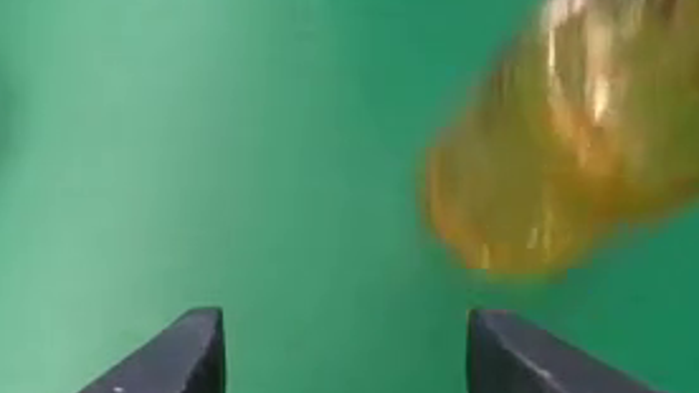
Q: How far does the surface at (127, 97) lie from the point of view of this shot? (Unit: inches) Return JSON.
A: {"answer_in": 10.8}
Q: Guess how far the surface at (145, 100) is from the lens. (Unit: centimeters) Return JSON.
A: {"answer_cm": 27.6}
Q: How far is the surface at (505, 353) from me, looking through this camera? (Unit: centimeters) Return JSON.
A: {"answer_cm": 9.2}
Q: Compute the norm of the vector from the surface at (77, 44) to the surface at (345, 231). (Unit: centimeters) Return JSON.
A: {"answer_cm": 11.3}
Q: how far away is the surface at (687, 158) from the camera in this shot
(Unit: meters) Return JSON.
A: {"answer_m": 0.198}
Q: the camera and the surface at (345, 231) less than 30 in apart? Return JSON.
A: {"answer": true}
